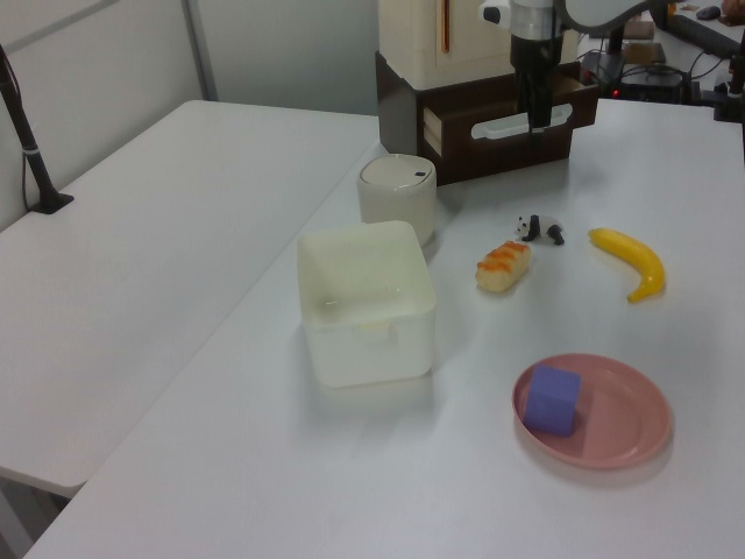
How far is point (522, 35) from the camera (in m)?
1.001
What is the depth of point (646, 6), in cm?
83.8
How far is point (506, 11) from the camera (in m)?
1.001
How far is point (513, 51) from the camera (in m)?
1.040
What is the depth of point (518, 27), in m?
0.997
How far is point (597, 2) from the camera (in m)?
0.840
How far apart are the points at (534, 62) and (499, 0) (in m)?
0.101
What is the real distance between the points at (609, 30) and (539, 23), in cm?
12.8
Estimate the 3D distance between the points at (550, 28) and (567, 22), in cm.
9.9
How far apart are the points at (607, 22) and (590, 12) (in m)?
0.026
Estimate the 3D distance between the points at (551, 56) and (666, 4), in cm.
21.2
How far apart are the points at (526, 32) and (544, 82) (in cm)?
8.7
